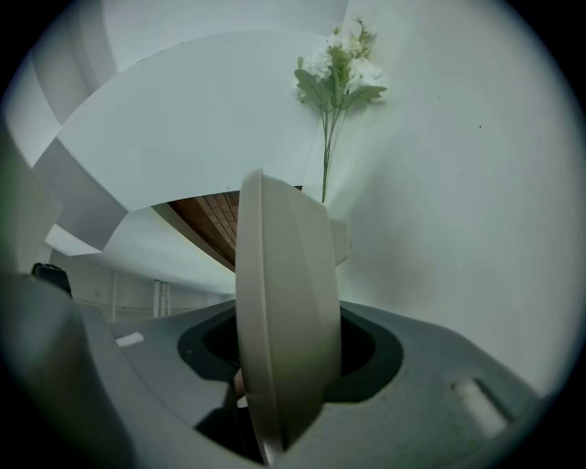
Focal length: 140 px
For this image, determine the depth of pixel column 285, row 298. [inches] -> 2.3in
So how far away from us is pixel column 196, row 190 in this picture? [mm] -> 352mm
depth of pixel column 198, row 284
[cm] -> 186.7cm
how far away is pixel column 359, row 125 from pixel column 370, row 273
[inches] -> 7.7in
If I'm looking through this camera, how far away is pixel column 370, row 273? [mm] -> 168mm
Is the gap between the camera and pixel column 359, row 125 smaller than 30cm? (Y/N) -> Y
